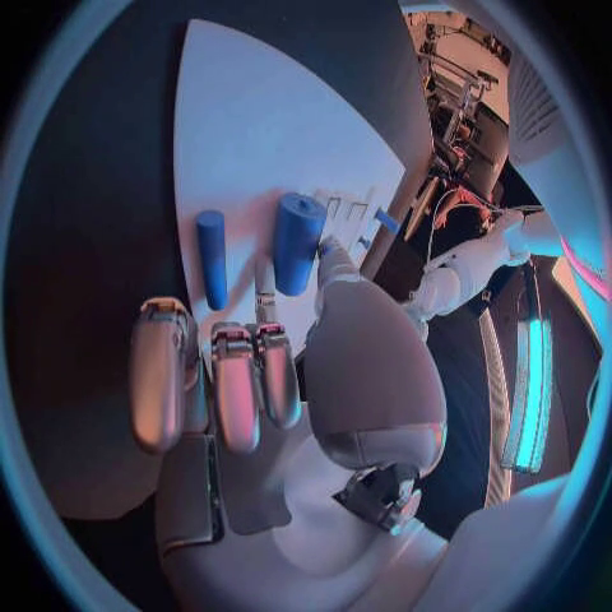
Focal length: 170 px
1. Can u tell how long the thin blue cylinder located at (213, 260) is
Tell me briefly.
Approximately 1.9 inches.
2. checking depth order, the thin blue cylinder located at (213, 260) or the thick blue cylinder located at (297, 242) nearer the camera? Answer in a sentence.
It looks like the thin blue cylinder is nearer.
